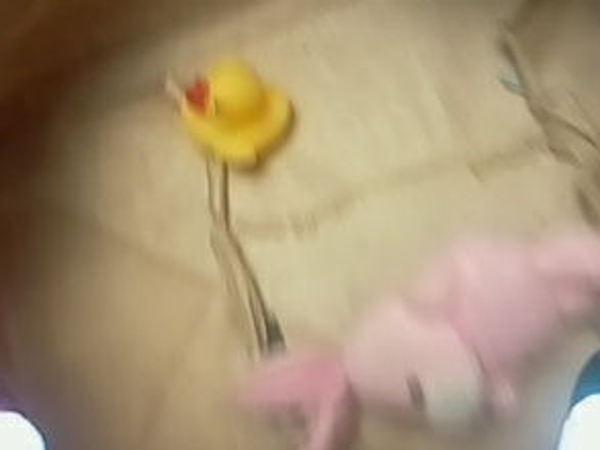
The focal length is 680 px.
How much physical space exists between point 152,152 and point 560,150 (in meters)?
0.131

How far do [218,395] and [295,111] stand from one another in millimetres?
94

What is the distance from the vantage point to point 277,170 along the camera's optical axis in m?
0.221

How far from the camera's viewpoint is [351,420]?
195 mm

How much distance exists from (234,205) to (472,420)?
3.81 inches

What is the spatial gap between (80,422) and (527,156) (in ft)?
0.538

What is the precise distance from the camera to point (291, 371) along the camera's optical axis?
20.2cm

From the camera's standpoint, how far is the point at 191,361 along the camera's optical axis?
21.6 cm

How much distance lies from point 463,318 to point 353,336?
32 millimetres

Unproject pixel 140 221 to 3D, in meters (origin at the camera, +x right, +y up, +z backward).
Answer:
(-0.054, 0.001, -0.227)

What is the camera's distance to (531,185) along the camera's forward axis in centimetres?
20.4

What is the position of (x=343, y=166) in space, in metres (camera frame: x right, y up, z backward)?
(0.014, 0.019, -0.217)

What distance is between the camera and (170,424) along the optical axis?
21.4 centimetres

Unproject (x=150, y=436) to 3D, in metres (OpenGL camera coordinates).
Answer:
(-0.047, -0.067, -0.214)

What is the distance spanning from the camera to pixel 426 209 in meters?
0.210

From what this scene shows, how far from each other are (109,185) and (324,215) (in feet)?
0.248

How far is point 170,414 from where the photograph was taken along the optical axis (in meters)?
0.214

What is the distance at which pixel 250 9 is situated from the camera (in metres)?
0.229
